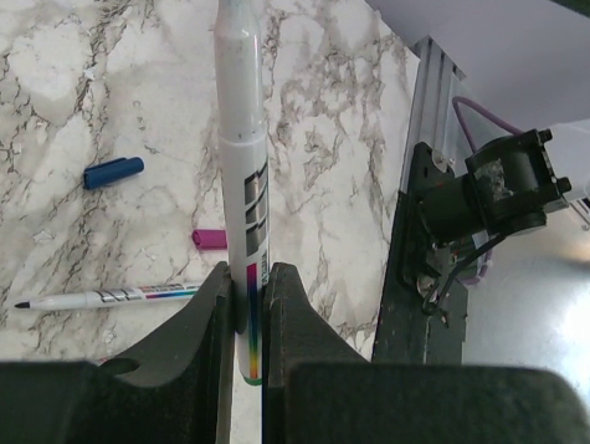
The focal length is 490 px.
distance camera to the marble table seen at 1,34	29.4 centimetres
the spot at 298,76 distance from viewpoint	48.2 centimetres
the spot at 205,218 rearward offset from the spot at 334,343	26.7 centimetres
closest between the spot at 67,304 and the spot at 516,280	the spot at 67,304
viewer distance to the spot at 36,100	29.6 centimetres
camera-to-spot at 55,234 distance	27.8 centimetres
